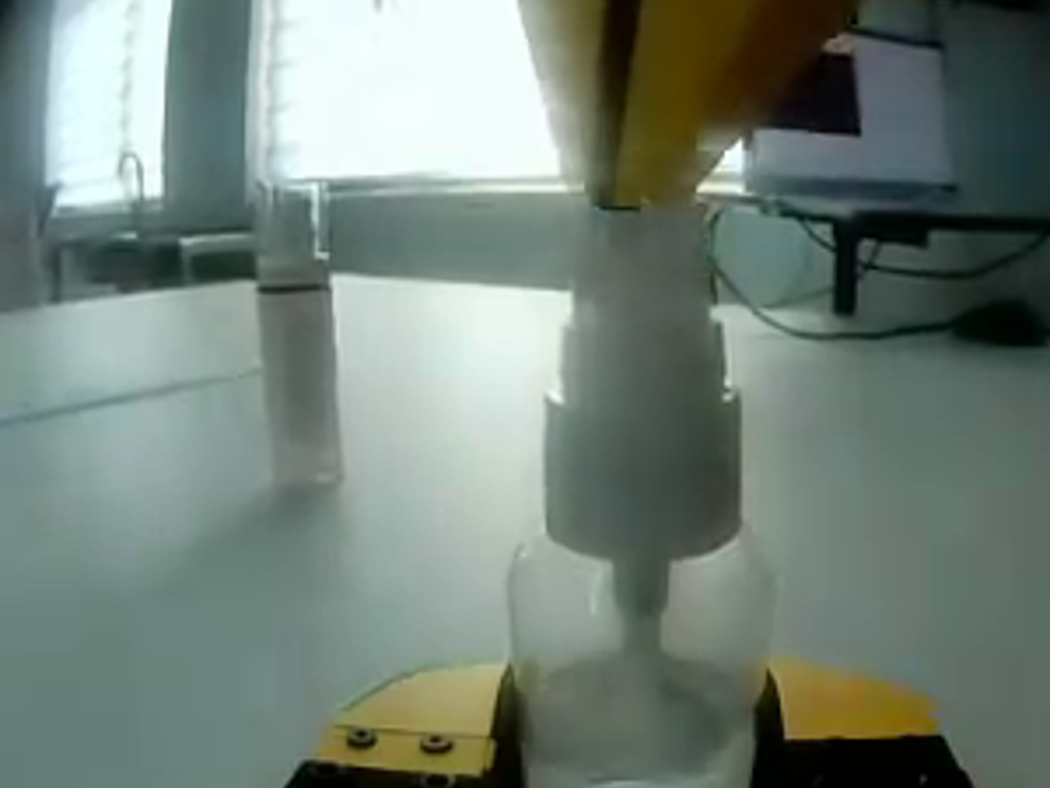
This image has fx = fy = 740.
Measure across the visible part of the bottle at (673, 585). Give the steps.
Actual size ~ 3.2 cm
Edge pixels: (508, 592), (770, 582)
Size in the image = sqrt((770 - 508)**2 + (592 - 582)**2) = 262 px
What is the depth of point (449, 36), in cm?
159.3
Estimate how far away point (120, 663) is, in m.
0.15
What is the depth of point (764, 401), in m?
0.42
